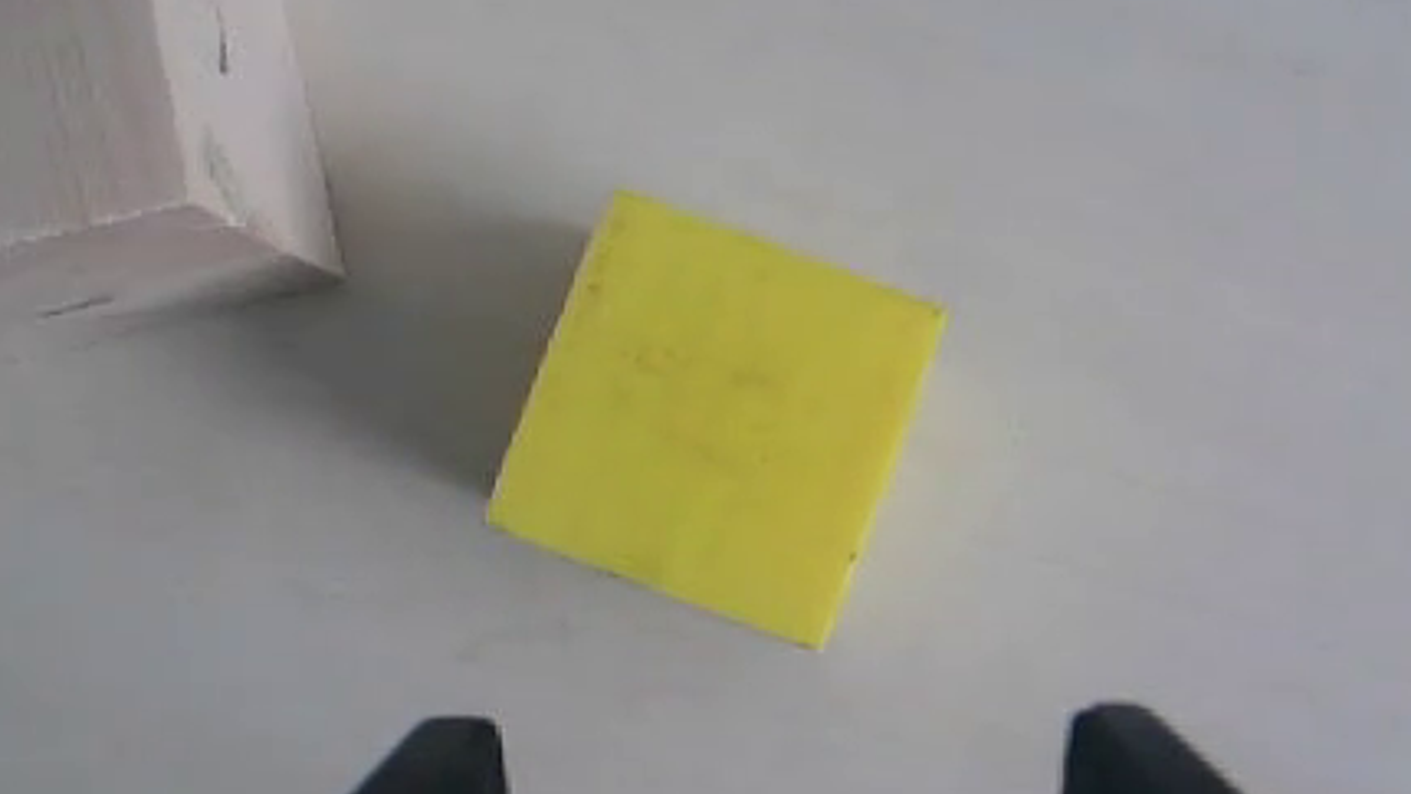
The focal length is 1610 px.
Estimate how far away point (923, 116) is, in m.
0.33
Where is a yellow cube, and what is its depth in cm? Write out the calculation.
Position in the image: (723, 398)
Opposite edges: (548, 354), (886, 482)
Apparent span = sqrt((886 - 548)^2 + (482 - 354)^2) = 361 px
Physical span: about 5.9 cm
Distance from the camera = focal length * physical span / apparent span = 1610 * 5.9 / 361 = 26.3 cm
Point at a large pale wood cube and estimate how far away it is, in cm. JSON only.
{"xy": [18, 126], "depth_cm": 25.1}
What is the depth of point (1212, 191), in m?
0.32
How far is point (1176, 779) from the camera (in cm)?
10.3
